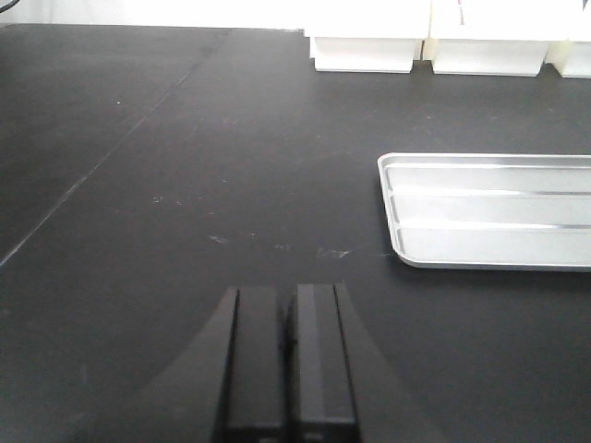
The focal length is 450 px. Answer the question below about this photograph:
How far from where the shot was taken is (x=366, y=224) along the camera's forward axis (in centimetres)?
34.9

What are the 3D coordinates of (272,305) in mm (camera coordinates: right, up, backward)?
(-3, -24, -106)

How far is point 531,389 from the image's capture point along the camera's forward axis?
239mm

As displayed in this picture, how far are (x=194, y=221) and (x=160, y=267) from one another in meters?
0.053

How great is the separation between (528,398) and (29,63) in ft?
2.453

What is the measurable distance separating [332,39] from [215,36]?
10.76 inches

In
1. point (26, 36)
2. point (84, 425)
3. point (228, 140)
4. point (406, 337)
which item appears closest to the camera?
point (84, 425)

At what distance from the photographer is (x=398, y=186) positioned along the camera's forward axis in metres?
0.386

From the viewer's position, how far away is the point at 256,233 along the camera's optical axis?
0.344m

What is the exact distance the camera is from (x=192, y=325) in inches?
10.88

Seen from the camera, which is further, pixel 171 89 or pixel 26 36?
pixel 26 36

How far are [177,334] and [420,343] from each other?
0.464ft

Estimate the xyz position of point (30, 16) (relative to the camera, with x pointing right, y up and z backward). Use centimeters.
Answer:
(-49.3, 35.9, -87.9)

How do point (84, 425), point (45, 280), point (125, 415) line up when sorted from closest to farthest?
point (125, 415), point (84, 425), point (45, 280)

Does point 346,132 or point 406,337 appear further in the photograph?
point 346,132

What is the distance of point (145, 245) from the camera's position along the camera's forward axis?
33.5 centimetres

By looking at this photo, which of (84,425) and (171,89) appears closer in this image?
(84,425)

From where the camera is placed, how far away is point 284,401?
77 millimetres

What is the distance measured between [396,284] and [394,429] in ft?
0.784

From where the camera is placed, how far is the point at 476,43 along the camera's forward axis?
1.834ft

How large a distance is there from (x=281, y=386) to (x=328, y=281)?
22.4cm

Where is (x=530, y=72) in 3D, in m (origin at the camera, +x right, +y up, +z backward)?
(0.304, 0.163, -0.575)

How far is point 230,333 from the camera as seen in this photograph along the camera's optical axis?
0.093m
